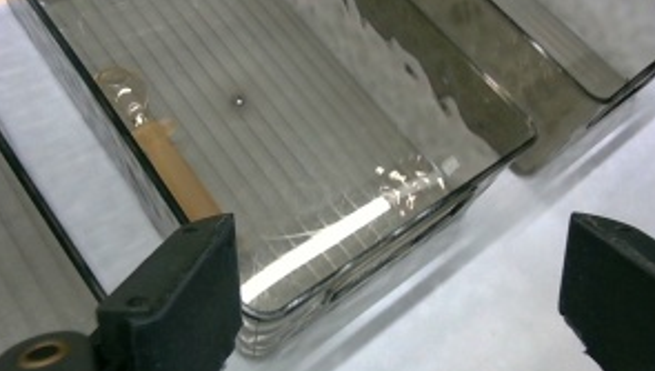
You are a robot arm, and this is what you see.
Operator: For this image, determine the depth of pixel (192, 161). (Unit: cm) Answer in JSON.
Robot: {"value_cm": 26.2}
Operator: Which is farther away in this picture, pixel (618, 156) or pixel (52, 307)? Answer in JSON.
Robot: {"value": "pixel (618, 156)"}
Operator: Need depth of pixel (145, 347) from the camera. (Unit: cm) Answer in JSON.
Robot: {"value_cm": 6.6}
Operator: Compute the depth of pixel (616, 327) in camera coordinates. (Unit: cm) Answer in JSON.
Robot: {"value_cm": 8.0}
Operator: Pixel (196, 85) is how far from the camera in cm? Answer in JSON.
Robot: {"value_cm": 28.8}
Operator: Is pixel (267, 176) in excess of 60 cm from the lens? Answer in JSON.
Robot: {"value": false}
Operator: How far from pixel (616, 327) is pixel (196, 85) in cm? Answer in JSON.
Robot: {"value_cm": 25.6}
